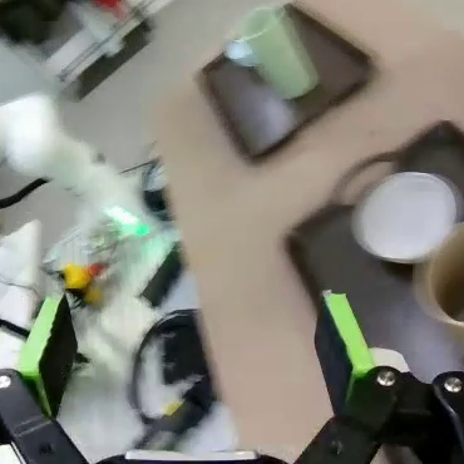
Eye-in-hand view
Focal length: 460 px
How long is it, the tall pale green handleless cup? Report lengths in cm.

17.2 cm

Where along the depth axis is the dark brown tray at 261,119, counting from the camera? Report lengths in cm.

83.1 cm

